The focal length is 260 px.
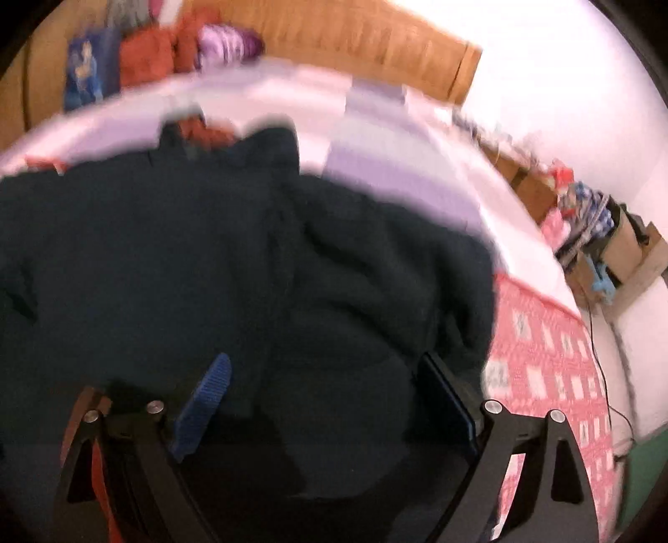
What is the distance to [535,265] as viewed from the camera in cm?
38.4

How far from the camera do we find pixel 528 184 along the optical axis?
125.6cm

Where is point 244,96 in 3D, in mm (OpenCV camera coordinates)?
(-229, -524, 554)

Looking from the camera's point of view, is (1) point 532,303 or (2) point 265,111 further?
(2) point 265,111

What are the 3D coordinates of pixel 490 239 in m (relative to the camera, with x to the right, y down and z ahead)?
(0.275, -0.073, 0.364)

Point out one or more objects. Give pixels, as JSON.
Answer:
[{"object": "red patterned cover", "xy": [550, 359]}, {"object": "jacket", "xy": [208, 259]}]

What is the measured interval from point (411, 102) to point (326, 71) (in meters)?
0.558

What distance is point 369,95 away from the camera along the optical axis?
95.3 centimetres

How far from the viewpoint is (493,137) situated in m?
1.191

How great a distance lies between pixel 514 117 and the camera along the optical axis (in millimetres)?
1145

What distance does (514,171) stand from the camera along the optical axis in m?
1.218

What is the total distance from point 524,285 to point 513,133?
177.0 cm

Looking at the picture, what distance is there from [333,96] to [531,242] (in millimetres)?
807

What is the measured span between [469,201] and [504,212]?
0.154 m

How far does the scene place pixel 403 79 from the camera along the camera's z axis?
3.803 ft

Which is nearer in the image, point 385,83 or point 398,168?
point 398,168

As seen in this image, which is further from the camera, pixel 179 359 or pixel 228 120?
pixel 228 120

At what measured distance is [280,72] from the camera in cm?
95.0
